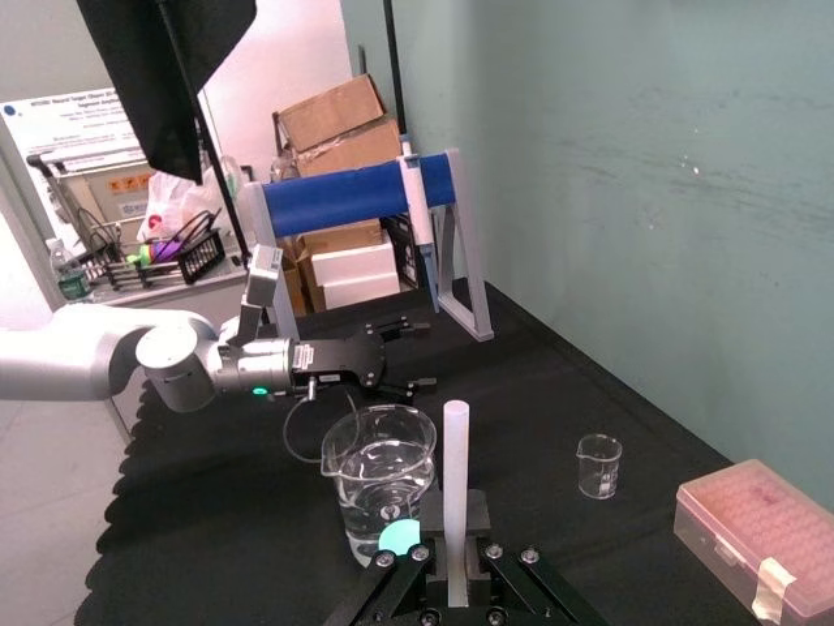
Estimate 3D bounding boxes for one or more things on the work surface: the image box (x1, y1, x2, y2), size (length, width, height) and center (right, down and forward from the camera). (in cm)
- small glass beaker: [576, 433, 623, 499]; [3.7, 3.7, 5.0]; [17.6, 15.0, 49.1] cm

